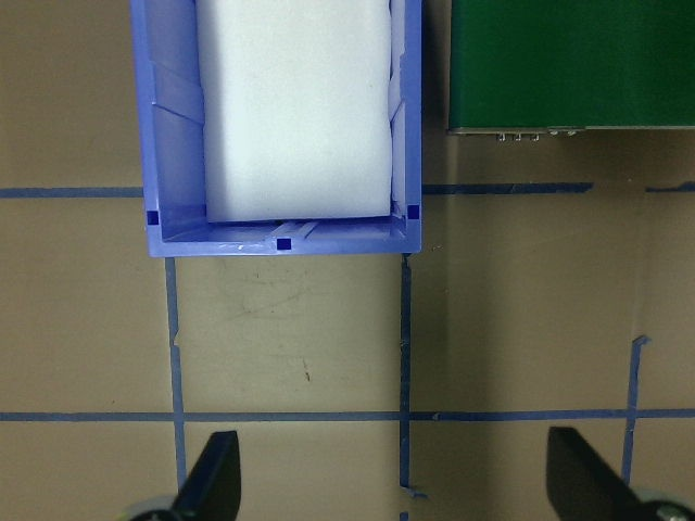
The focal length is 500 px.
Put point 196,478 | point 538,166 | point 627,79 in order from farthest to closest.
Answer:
point 538,166, point 627,79, point 196,478

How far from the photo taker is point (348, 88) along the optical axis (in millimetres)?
414

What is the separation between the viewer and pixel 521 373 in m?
0.518

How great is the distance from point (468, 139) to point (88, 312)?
1.386 ft

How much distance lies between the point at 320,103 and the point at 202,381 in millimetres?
310

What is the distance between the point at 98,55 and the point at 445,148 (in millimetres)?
345

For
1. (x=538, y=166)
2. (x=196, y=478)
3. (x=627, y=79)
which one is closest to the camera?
(x=196, y=478)

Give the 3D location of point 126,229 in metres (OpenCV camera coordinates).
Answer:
(-0.227, -0.032, 0.506)

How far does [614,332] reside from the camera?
509 millimetres

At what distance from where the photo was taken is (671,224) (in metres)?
0.490

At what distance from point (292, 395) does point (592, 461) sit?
435mm

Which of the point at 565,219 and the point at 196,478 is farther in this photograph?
the point at 565,219

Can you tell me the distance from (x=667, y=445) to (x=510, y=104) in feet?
1.313

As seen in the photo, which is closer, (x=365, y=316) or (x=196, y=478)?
(x=196, y=478)

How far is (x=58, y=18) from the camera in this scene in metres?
0.475

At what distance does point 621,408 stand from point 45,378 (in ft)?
1.991

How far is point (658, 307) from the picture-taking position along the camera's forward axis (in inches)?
19.82

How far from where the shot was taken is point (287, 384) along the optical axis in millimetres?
526

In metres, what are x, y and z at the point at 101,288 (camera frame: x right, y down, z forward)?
(-0.257, 0.028, 0.516)

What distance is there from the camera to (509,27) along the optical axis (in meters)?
0.386

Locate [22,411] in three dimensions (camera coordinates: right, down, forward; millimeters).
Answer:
(-356, 163, 540)

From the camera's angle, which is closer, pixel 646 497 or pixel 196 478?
pixel 196 478

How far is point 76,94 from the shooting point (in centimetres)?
48.6
